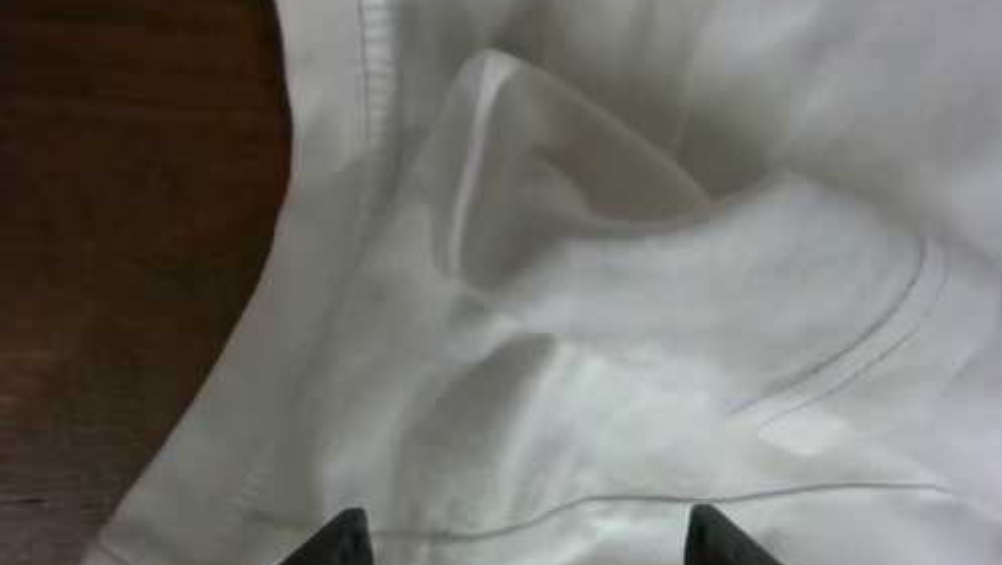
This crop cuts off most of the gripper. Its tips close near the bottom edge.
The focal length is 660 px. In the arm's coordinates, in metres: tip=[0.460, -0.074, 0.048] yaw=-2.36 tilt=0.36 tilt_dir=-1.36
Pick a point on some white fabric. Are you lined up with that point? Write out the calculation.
White fabric: at (575, 342)
Spot straight below the gripper: (487, 431)
Error right in the image ≈ 0.019 m
Error up in the image ≈ 0.019 m
Image right, in the arm's axes = (cos(yaw), sin(yaw)) = (cos(-2.36), sin(-2.36)) = (-0.710, -0.704)
Image up, in the arm's axes = (-sin(yaw), cos(yaw)) = (0.704, -0.710)
Move = error right × image right + error up × image up = 0.019 × (-0.710, -0.704) + 0.019 × (0.704, -0.710) = (0.000, -0.027) m
Goal = tip + move = (0.460, -0.074) + (0.000, -0.027) = (0.460, -0.101) m
Length of the move = √(0.000² + (-0.027)²) = 0.027 m
Lined up (within 0.02 m)? 0.027 ≥ 0.02, so no
